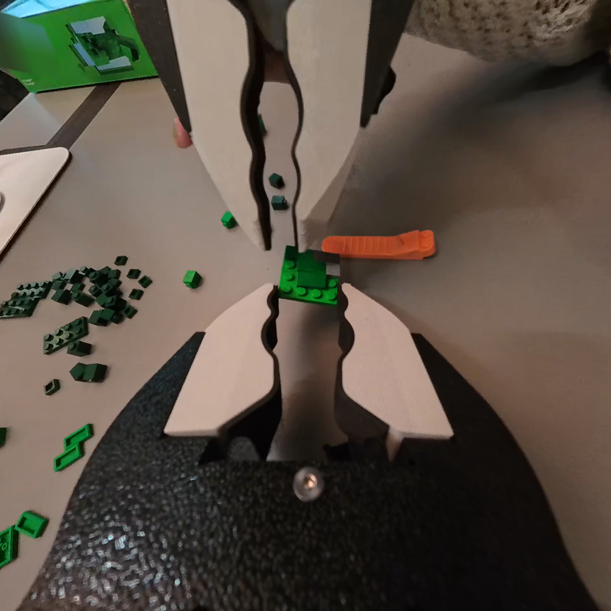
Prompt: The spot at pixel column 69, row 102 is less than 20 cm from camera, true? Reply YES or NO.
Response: NO

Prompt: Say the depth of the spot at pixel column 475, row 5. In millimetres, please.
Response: 159 mm

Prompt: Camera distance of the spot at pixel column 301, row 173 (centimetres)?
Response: 10.3 cm

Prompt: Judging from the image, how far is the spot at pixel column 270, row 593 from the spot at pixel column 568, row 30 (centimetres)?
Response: 31.4 cm

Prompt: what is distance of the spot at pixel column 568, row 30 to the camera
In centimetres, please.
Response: 16.9 cm

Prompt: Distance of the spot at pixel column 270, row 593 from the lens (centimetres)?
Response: 3.8 cm

